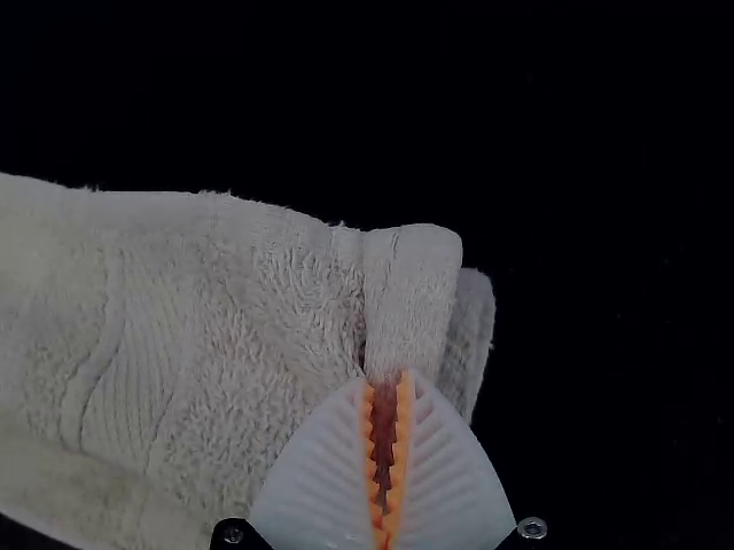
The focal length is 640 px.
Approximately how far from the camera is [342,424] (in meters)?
0.12

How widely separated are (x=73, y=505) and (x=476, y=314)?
12.6cm

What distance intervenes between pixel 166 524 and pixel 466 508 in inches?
3.19

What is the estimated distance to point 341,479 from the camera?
0.11m

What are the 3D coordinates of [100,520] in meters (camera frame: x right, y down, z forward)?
(-0.072, 0.061, 0.141)

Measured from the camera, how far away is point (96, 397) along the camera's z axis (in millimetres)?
147

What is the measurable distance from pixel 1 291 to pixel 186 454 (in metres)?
0.08

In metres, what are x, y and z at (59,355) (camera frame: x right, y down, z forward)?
(-0.085, 0.019, 0.150)

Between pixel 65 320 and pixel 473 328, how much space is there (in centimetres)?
11.3

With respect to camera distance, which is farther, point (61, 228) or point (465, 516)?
point (61, 228)

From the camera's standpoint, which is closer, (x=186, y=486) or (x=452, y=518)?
(x=452, y=518)

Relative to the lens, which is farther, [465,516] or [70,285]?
[70,285]

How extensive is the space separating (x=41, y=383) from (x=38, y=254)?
3.9 centimetres

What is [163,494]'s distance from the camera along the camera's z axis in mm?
141

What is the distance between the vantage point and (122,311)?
0.15m

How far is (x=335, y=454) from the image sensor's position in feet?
0.36

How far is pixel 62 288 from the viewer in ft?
0.51

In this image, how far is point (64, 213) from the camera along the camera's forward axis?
0.543 feet

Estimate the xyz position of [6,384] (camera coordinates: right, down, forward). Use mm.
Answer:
(-104, 28, 148)

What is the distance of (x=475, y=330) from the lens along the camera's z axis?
0.574 feet
